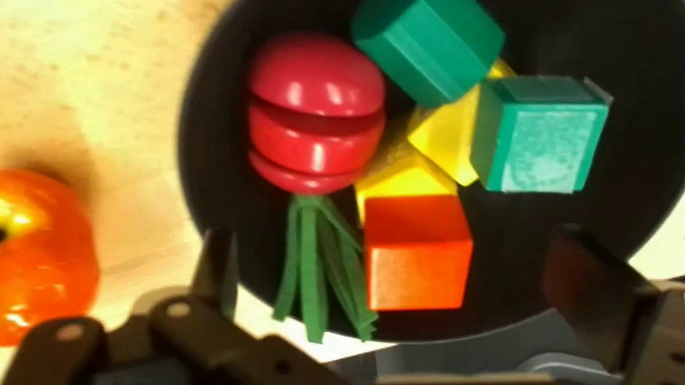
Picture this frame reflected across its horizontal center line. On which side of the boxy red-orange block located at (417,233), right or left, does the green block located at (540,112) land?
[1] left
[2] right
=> [2] right
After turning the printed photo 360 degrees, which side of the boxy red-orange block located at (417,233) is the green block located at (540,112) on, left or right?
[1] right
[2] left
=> [1] right
